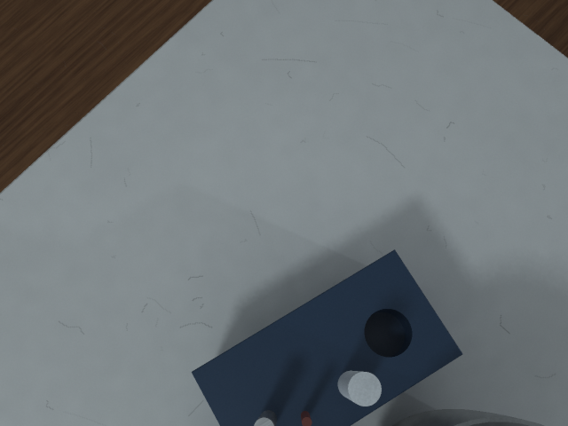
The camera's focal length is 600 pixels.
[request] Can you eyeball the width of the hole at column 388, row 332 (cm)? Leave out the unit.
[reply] 2
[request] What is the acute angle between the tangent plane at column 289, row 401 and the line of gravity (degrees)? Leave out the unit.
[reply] 90
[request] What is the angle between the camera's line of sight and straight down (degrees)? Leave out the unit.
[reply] 14
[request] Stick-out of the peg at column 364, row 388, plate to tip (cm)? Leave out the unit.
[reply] 5
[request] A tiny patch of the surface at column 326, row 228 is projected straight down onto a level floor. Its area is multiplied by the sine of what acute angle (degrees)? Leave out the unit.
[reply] 90
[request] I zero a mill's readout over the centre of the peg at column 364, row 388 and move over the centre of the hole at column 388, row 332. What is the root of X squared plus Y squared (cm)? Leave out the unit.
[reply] 3
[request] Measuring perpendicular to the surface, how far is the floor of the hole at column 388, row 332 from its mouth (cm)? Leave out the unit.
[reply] 2
